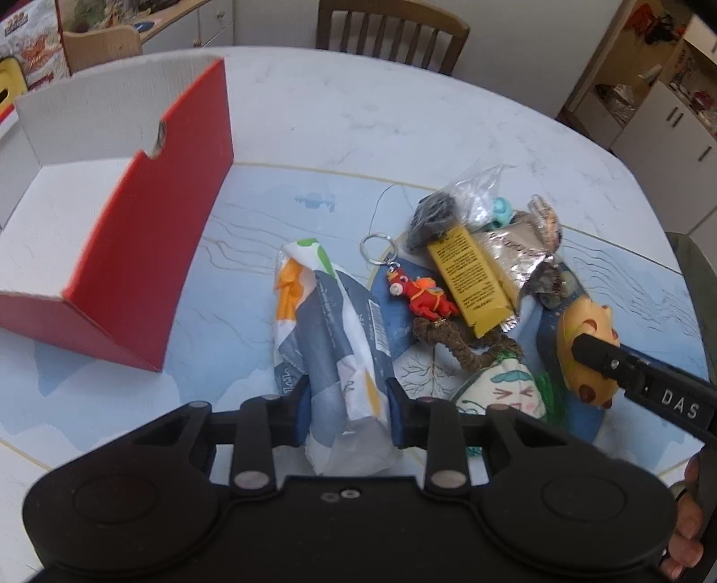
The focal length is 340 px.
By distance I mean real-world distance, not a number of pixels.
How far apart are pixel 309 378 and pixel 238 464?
7.3 centimetres

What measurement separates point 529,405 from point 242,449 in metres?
0.168

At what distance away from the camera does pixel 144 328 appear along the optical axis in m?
0.163

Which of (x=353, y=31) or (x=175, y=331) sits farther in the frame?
(x=353, y=31)

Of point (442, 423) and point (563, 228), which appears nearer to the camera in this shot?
point (442, 423)

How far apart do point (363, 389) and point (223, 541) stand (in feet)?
0.275

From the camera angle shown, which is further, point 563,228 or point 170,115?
point 563,228

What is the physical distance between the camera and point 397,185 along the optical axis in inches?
11.54

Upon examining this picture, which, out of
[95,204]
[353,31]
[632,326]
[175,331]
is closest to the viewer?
[175,331]

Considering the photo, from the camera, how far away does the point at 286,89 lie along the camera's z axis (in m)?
0.346

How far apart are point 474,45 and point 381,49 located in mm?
336

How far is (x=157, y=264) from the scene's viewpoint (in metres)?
0.172

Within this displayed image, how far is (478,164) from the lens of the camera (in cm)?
33.3

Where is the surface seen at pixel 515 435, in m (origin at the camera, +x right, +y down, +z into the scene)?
(0.042, 0.033, 0.075)

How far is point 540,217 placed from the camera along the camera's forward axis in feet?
0.887

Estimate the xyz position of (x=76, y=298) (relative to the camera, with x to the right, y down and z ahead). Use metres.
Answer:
(-0.109, -0.003, 0.099)

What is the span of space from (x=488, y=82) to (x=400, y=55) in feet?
1.213

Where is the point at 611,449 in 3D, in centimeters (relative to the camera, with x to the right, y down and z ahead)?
(23.3, 12.8, 21.2)

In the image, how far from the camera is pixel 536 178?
0.349m

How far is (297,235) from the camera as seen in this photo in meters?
0.251

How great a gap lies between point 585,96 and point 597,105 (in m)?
0.192

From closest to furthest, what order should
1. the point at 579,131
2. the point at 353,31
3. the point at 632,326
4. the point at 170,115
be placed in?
1. the point at 170,115
2. the point at 632,326
3. the point at 353,31
4. the point at 579,131

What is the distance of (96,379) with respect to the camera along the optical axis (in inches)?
6.97
